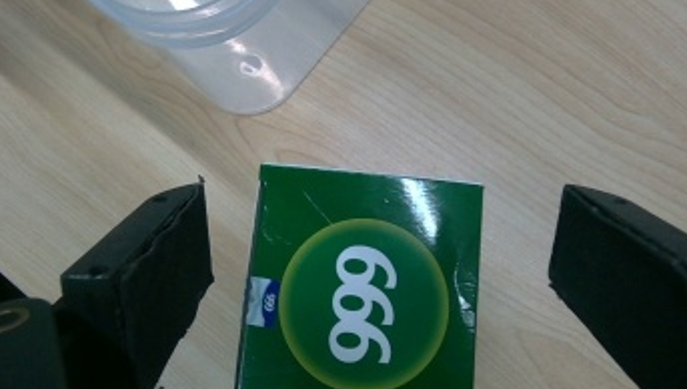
### How distant is point (x=249, y=77) from point (x=45, y=227) in millimetres?
approx. 129 mm

### Of the two, point (x=45, y=227) and the green box at (x=359, y=303), which is closest to the camera?
the green box at (x=359, y=303)

### Distance of point (x=529, y=335) from the lens in millimetres?
approx. 211 mm

### If you stretched a string from point (x=341, y=355) straight to the green box at (x=359, y=303), how long would it be in millimetres?
approx. 17 mm

### farther from camera: point (x=29, y=309) or point (x=341, y=355)?
point (x=341, y=355)

### Seen from the camera, which is farther off, point (x=165, y=95) or point (x=401, y=295)?
point (x=165, y=95)

### Give me the range from the camera to point (x=249, y=77). Measure in millimetres.
approx. 229 mm

### distance point (x=529, y=335) and point (x=29, y=309)
Measure in millimetres.
approx. 207 mm

